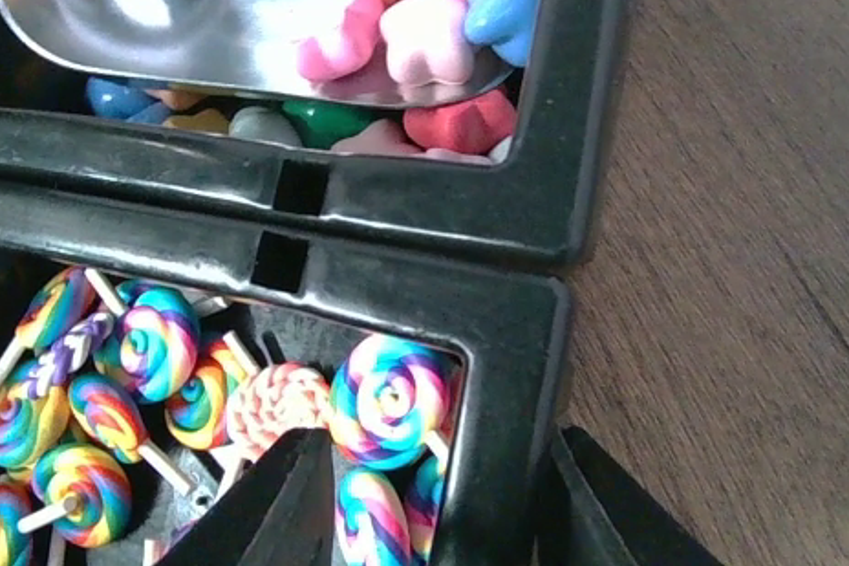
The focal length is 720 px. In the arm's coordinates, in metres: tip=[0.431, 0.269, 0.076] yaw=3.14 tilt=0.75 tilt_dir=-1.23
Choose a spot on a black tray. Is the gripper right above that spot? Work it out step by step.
Black tray: at (516, 211)
Going straight down, the gripper lands at: (517, 444)
Error right in the picture ≈ 0.016 m
Error up in the picture ≈ 0.030 m
Picture right, in the arm's axes = (cos(yaw), sin(yaw)) = (cos(3.14), sin(3.14)) = (-1.000, 0.002)
Picture up, in the arm's axes = (-sin(yaw), cos(yaw)) = (-0.002, -1.000)
Move = error right · picture right + error up · picture up = 0.016 · (-1.000, 0.002) + 0.030 · (-0.002, -1.000) = (-0.016, -0.030) m
Target = tip + move = (0.431, 0.269) + (-0.016, -0.030) = (0.415, 0.239) m
Length of the move = √((-0.016)² + (-0.030)²) = 0.034 m
Lined up (within 0.02 m)? 0.034 ≥ 0.02, so no
